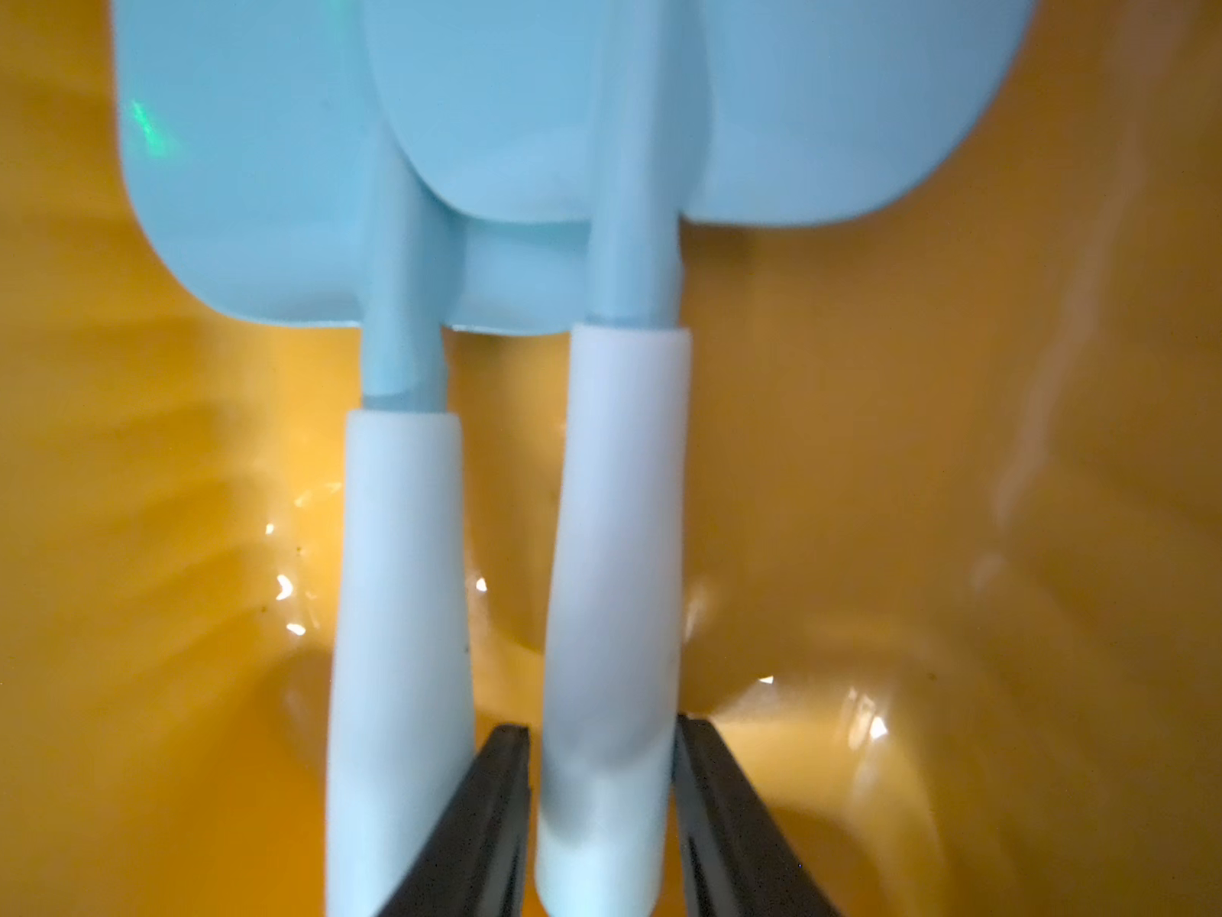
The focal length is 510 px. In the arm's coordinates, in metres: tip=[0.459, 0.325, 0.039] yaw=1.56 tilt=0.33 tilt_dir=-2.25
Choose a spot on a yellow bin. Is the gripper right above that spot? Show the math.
Yellow bin: at (990, 609)
Spot straight below the gripper: (580, 754)
Error right in the picture ≈ 0.063 m
Error up in the picture ≈ 0.033 m
Picture right, in the arm's axes = (cos(yaw), sin(yaw)) = (cos(1.56), sin(1.56)) = (0.011, 1.000)
Picture up, in the arm's axes = (-sin(yaw), cos(yaw)) = (-1.000, 0.011)
Move = error right × picture right + error up × picture up = 0.063 × (0.011, 1.000) + 0.033 × (-1.000, 0.011) = (-0.032, 0.063) m
Target = tip + move = (0.459, 0.325) + (-0.032, 0.063) = (0.427, 0.388) m
Length of the move = √((-0.032)² + 0.063²) = 0.071 m
Lined up (within 0.02 m)? 0.071 ≥ 0.02, so no
